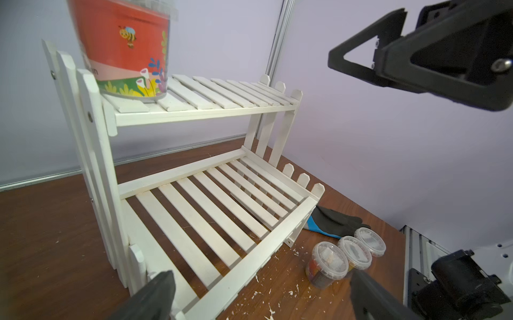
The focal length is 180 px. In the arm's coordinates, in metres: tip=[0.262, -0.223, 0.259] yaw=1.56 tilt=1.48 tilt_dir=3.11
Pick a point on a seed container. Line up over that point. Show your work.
Seed container: pixel (124, 47)
Going straight down, the gripper lands: below the picture
Gap right in the picture ~ -0.108 m
Gap up in the picture ~ 0.086 m
Picture right, in the arm's axes = (cos(yaw), sin(yaw)) = (cos(1.56), sin(1.56)) = (0.011, 1.000)
Picture up, in the arm's axes = (-sin(yaw), cos(yaw)) = (-1.000, 0.011)
Move = gap right * picture right + gap up * picture up = -0.108 * (0.011, 1.000) + 0.086 * (-1.000, 0.011) = (-0.087, -0.107) m
Goal = tip + move = (0.262, -0.223) + (-0.087, -0.107) = (0.175, -0.330) m
Distance to move = sqrt((-0.087)**2 + (-0.107)**2) = 0.138 m
Lined up to begin with (within 0.02 m)? 0.138 >= 0.02, so no
